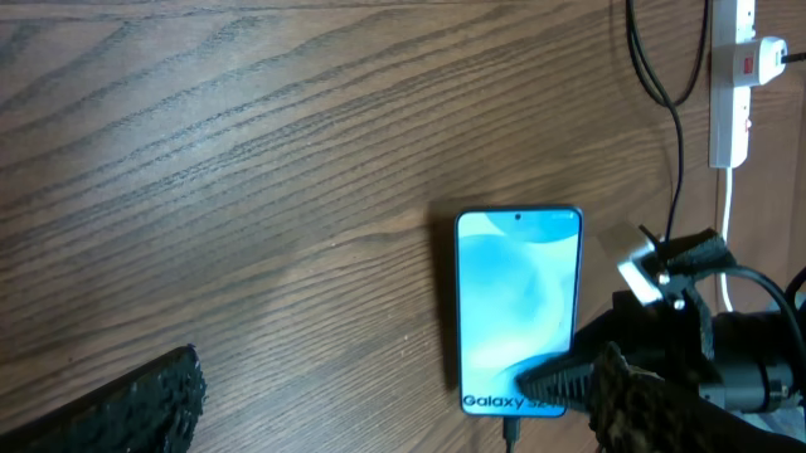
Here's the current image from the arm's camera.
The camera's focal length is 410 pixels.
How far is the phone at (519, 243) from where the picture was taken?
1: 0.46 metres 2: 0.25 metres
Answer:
2: 0.25 metres
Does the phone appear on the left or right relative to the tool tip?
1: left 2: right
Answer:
2: right
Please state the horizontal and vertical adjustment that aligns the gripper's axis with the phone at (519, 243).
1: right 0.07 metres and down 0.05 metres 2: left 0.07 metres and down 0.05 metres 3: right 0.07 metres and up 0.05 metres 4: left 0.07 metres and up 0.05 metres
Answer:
1: right 0.07 metres and down 0.05 metres
